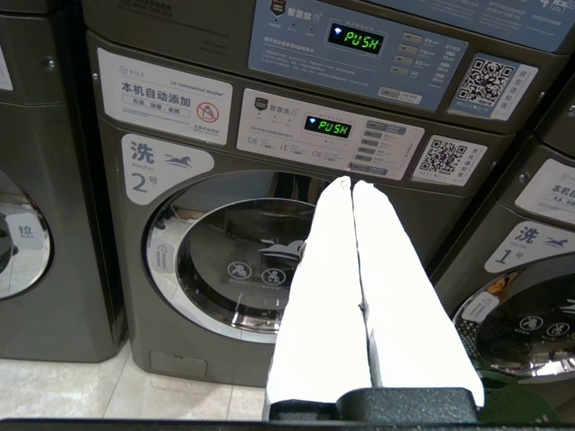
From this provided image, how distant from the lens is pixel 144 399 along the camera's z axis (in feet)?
3.782

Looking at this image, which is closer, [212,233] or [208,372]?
[212,233]

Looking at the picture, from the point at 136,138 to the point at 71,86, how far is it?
125mm

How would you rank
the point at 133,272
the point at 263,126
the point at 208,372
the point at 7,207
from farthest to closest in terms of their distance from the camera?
the point at 208,372 → the point at 133,272 → the point at 7,207 → the point at 263,126

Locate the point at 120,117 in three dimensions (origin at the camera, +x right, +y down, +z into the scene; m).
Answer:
(-0.251, -0.148, 0.615)

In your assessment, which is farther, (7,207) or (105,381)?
(105,381)

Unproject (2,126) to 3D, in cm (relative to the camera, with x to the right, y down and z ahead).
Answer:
(-44.5, -14.0, 64.7)

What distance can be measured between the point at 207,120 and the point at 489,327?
2.602 feet

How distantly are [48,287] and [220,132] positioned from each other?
616 millimetres

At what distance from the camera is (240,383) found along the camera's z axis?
119.7 centimetres

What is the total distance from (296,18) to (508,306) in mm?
769

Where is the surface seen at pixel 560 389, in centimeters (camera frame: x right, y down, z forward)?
(80.0, 51.1, 108.9)

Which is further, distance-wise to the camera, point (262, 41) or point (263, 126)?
point (263, 126)

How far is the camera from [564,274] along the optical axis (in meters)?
0.779

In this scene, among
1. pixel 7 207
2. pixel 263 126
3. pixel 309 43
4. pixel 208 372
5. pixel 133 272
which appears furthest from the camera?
pixel 208 372

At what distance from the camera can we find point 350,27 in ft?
1.629

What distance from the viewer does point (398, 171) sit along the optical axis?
653 mm

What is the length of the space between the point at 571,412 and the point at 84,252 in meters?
1.553

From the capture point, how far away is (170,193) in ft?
2.337

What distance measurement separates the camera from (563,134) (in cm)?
59.2

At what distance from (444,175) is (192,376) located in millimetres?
937

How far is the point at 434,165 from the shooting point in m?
0.646

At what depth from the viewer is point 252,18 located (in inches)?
19.60
